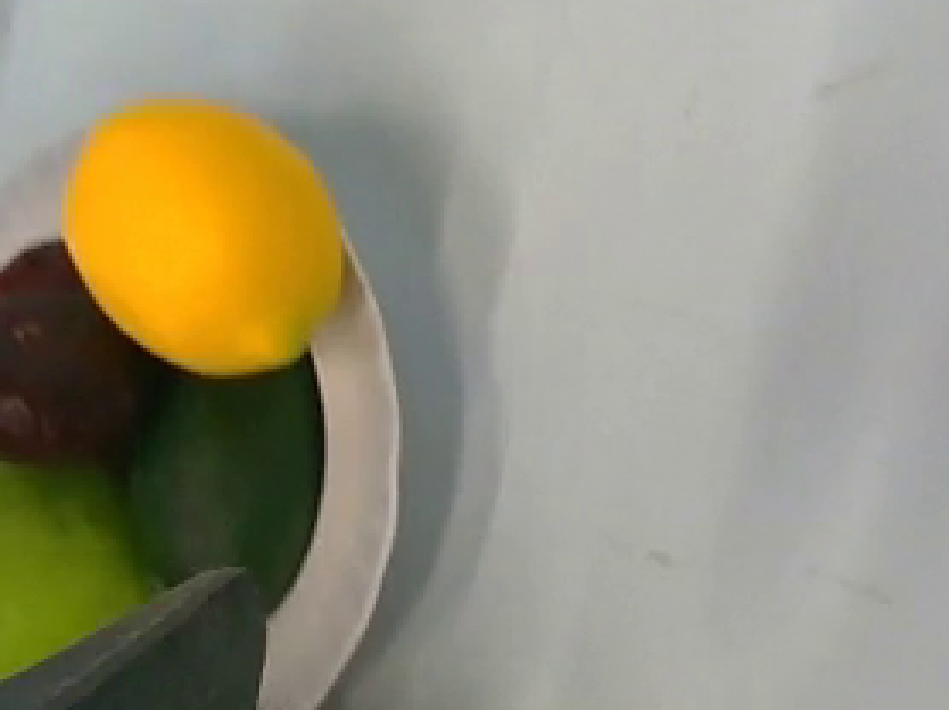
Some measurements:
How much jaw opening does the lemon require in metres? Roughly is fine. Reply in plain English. Somewhere near 0.08 m.
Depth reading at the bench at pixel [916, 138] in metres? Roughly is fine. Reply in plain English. 0.34 m or so.
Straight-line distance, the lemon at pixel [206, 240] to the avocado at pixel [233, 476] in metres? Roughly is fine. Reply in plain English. About 0.08 m.
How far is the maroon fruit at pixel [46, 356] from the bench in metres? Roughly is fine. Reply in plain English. Estimated: 0.24 m.
